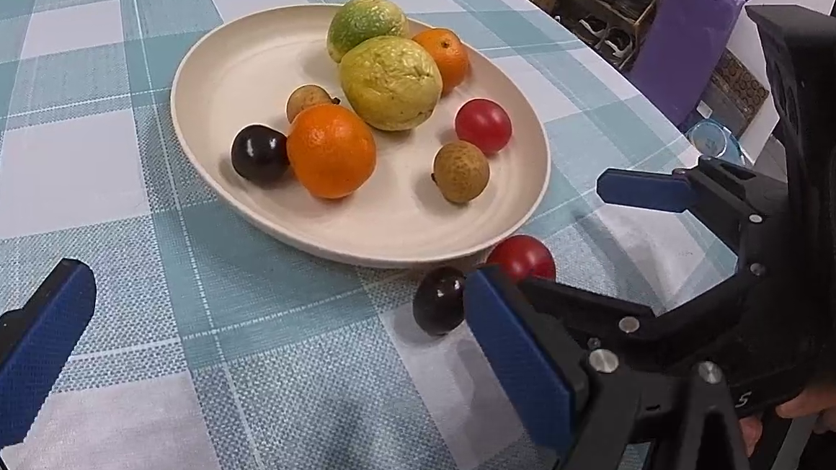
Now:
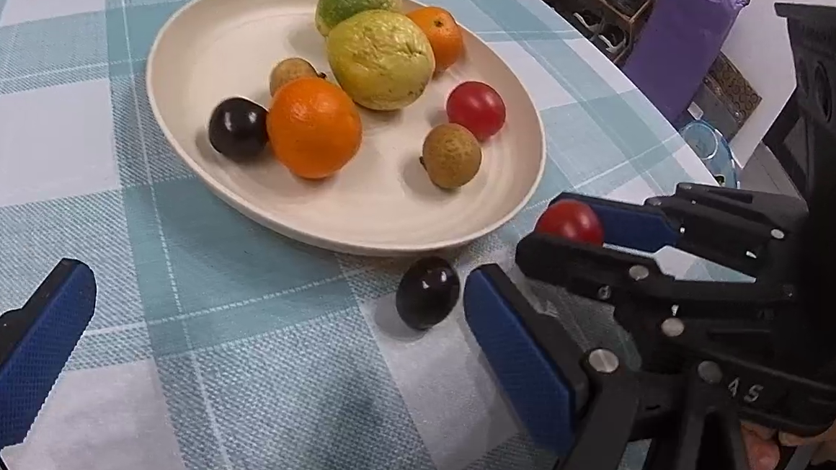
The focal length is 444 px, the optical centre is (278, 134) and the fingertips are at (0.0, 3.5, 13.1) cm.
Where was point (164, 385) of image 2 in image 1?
[199, 395]
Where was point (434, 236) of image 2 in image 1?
[447, 248]
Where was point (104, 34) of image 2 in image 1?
[124, 65]
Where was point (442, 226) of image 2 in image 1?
[455, 238]
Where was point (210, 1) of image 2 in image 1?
[226, 31]
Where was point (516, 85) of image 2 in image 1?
[520, 99]
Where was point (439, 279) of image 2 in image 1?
[453, 287]
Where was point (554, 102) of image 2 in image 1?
[558, 114]
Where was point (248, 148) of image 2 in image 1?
[270, 173]
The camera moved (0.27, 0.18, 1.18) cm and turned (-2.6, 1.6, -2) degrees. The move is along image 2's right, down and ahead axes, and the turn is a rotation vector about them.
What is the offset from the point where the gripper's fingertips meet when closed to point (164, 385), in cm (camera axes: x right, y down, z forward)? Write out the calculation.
Same point in image 1: (199, 395)
Lens distortion: too large to triangulate
Depth: about 12.2 cm
Right of the camera: about -3.6 cm
Down from the camera: about 8.0 cm
Offset = (right, down, depth) - fingertips = (-3.6, 8.0, 12.2) - (0.0, 3.5, 13.1) = (-3.6, 4.5, -0.9) cm
Between the fingers? no
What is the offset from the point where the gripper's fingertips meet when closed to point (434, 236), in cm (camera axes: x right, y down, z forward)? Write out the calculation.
Same point in image 1: (447, 248)
Lens distortion: small
Without the rotation = (447, 248) rotated by (2.6, -1.6, 2) degrees = (428, 231)
Disparity in x = 428 - 434 = -6 px, too small to triangulate
Depth: about 16.8 cm
Right of the camera: about 6.3 cm
Down from the camera: about 4.1 cm
Offset = (right, down, depth) - fingertips = (6.3, 4.1, 16.8) - (0.0, 3.5, 13.1) = (6.3, 0.6, 3.7) cm
Between the fingers? no
